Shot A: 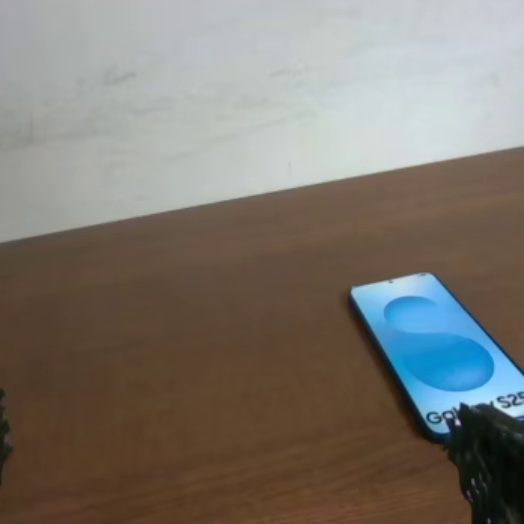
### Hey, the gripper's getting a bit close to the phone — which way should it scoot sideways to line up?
Right.

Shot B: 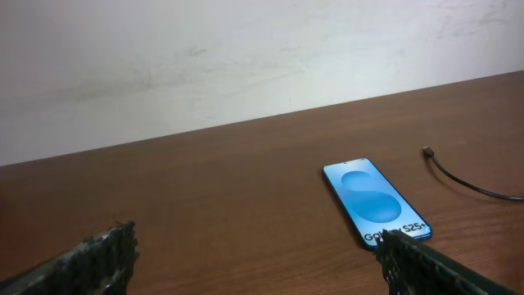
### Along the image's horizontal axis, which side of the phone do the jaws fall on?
Left.

